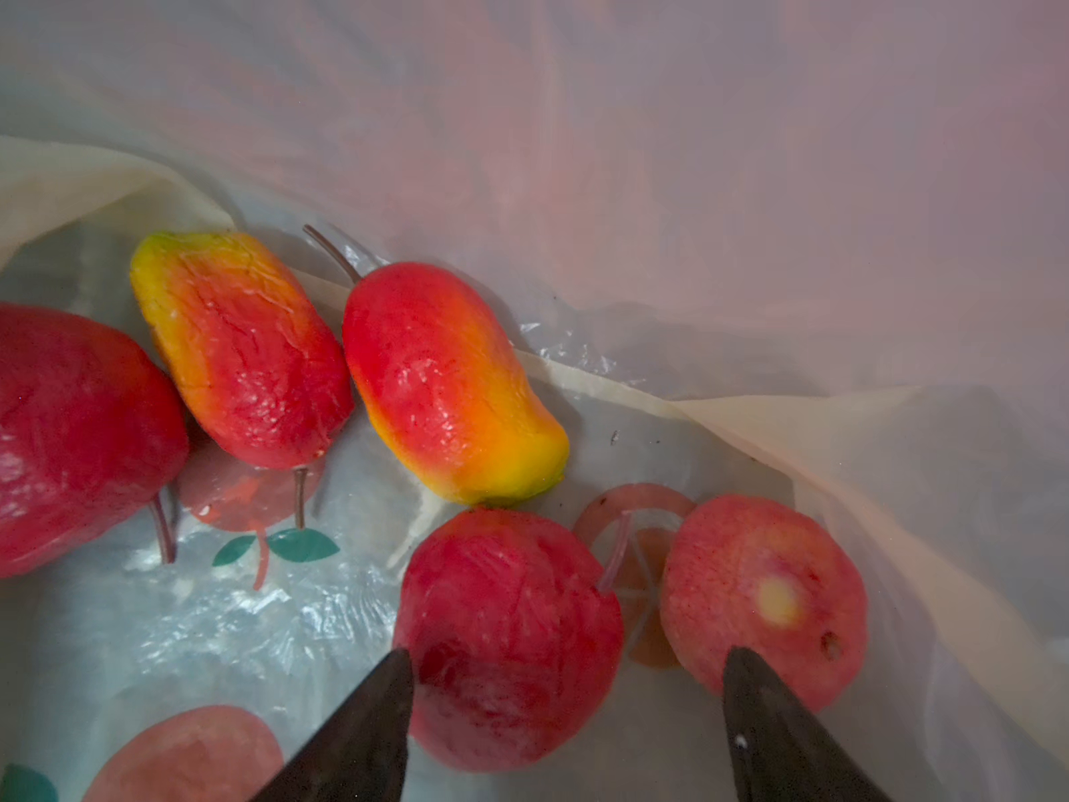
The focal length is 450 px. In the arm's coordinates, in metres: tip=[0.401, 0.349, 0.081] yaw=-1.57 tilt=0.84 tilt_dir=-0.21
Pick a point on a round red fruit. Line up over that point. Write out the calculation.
Round red fruit: at (508, 625)
Spot straight below the gripper: (560, 661)
Offset right in the image ~ -0.012 m
Offset up in the image ~ 0.007 m
Image right, in the arm's axes = (cos(yaw), sin(yaw)) = (cos(-1.57), sin(-1.57)) = (0.001, -1.000)
Image up, in the arm's axes = (-sin(yaw), cos(yaw)) = (1.000, 0.001)
Move = offset right * image right + offset up * image up = -0.012 * (0.001, -1.000) + 0.007 * (1.000, 0.001) = (0.007, 0.012) m
Target = tip + move = (0.401, 0.349) + (0.007, 0.012) = (0.408, 0.361) m
Distance to move = sqrt(0.007**2 + 0.012**2) = 0.014 m
Lined up before the move (within 0.02 m)? 0.014 < 0.02, so yes
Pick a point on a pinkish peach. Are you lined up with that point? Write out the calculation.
Pinkish peach: at (764, 590)
Spot straight below the gripper: (560, 661)
Offset right in the image ~ 0.058 m
Offset up in the image ~ 0.015 m
Image right, in the arm's axes = (cos(yaw), sin(yaw)) = (cos(-1.57), sin(-1.57)) = (0.001, -1.000)
Image up, in the arm's axes = (-sin(yaw), cos(yaw)) = (1.000, 0.001)
Move = offset right * image right + offset up * image up = 0.058 * (0.001, -1.000) + 0.015 * (1.000, 0.001) = (0.015, -0.058) m
Target = tip + move = (0.401, 0.349) + (0.015, -0.058) = (0.416, 0.291) m
Distance to move = sqrt(0.015**2 + (-0.058)**2) = 0.060 m
Lined up (within 0.02 m)? 0.060 >= 0.02, so no
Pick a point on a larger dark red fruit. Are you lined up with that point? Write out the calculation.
Larger dark red fruit: at (51, 443)
Spot straight below the gripper: (560, 661)
Offset right in the image ~ -0.118 m
Offset up in the image ~ 0.043 m
Image right, in the arm's axes = (cos(yaw), sin(yaw)) = (cos(-1.57), sin(-1.57)) = (0.001, -1.000)
Image up, in the arm's axes = (-sin(yaw), cos(yaw)) = (1.000, 0.001)
Move = offset right * image right + offset up * image up = -0.118 * (0.001, -1.000) + 0.043 * (1.000, 0.001) = (0.043, 0.118) m
Target = tip + move = (0.401, 0.349) + (0.043, 0.118) = (0.444, 0.467) m
Distance to move = sqrt(0.043**2 + 0.118**2) = 0.126 m
Lined up (within 0.02 m)? 0.126 >= 0.02, so no
